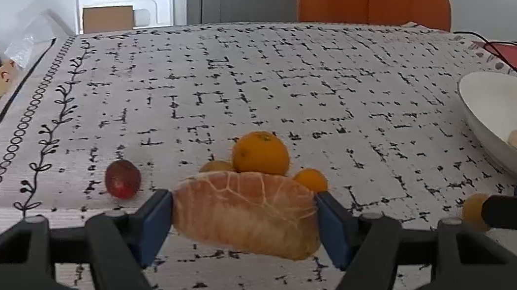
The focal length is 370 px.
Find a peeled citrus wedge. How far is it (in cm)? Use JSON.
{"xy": [246, 213], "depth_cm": 13.3}
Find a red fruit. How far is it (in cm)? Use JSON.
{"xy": [123, 179], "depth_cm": 21.7}
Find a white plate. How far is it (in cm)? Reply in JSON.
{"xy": [490, 103], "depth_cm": 33.6}
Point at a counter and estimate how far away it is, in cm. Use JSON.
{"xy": [298, 88], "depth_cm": 36.2}
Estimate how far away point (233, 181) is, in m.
0.143
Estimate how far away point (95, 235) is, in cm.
8.5
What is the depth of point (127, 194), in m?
0.218
